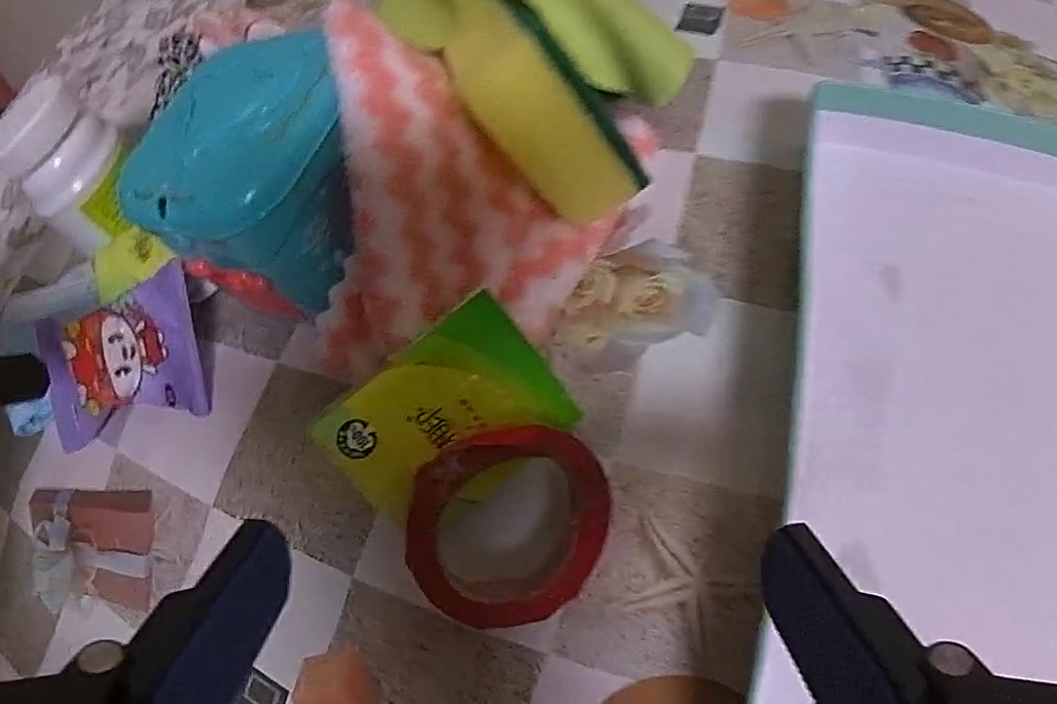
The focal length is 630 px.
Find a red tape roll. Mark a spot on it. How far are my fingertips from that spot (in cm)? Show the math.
Where the fingertips would meet: at (524, 520), depth ≈ 12.9 cm
Red tape roll: at (482, 450), depth ≈ 15.5 cm
Ahead = object depth - fingertip depth = 15.5 - 12.9 = 2.6 cm
Right of the fingertips ≈ -1.0 cm
Down from the fingertips ≈ -1.1 cm
Distance = √(ahead² + right² + down²) = √(2.6² + (-1.0)² + (-1.1)²) = 3.0 cm
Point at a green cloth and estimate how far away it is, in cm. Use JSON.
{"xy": [624, 51], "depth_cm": 17.5}
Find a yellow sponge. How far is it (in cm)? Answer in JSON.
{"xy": [516, 84], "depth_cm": 15.0}
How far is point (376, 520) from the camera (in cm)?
19.4
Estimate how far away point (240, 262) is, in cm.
17.8
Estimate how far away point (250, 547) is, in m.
0.091
